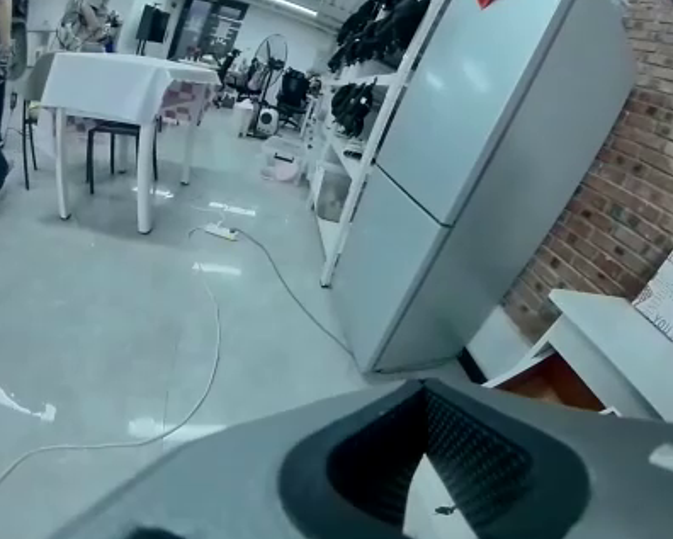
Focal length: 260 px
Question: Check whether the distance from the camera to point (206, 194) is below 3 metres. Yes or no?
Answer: Yes.

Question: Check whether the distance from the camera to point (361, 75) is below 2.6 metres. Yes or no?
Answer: Yes.

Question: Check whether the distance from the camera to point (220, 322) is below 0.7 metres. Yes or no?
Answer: No.

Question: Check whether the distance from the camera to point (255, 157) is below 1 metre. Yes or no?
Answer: No.

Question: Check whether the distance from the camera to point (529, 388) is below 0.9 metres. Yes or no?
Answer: Yes.

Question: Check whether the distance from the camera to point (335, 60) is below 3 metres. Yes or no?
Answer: Yes.

